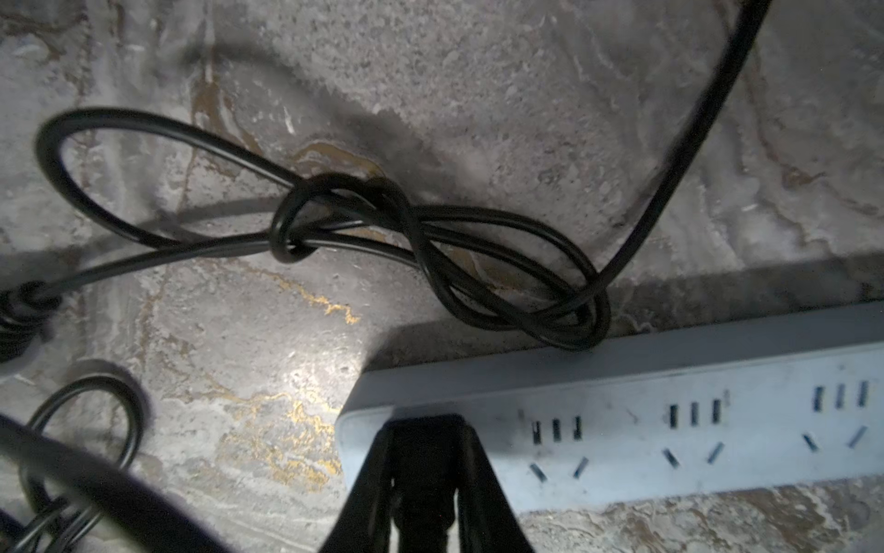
Compared with the jaws, is the power strip at pixel 735,406 on the left or the right? Right
End effector frame, image vertical: up or down toward the power strip at pixel 735,406? Up
